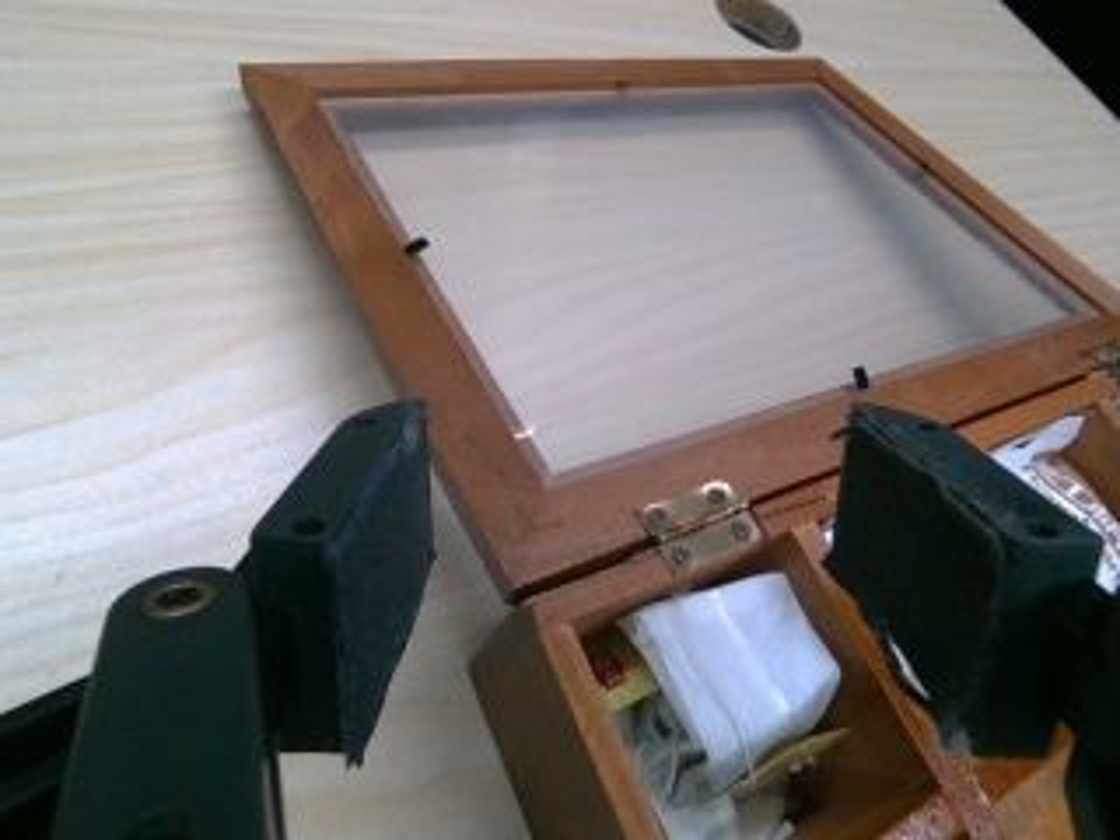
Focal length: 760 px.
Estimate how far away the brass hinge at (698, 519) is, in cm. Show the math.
Actual size ≈ 1.5 cm
Edge pixels: (688, 493), (714, 558)
Size in pixels = √((714 - 688)² + (558 - 493)²) = 70 px
Distance = focal length · actual size / size in pixels = 760 · 1.5 / 70 = 16.3 cm
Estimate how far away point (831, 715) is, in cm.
15.9
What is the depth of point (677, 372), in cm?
24.6
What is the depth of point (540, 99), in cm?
28.2
